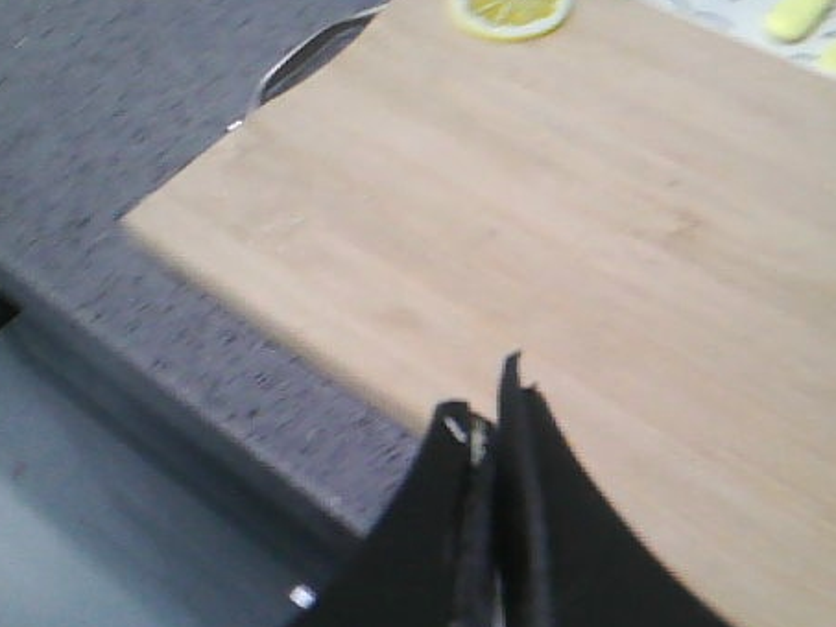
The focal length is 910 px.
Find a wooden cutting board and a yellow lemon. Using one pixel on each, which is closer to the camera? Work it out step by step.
Wooden cutting board: at (783, 294), depth ~ 34.0 cm
Yellow lemon: at (504, 0), depth ~ 44.4 cm
Compare the depths: 34.0 < 44.4
Closer: wooden cutting board
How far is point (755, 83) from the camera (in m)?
0.413
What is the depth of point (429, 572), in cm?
7.5
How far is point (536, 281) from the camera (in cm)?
34.3
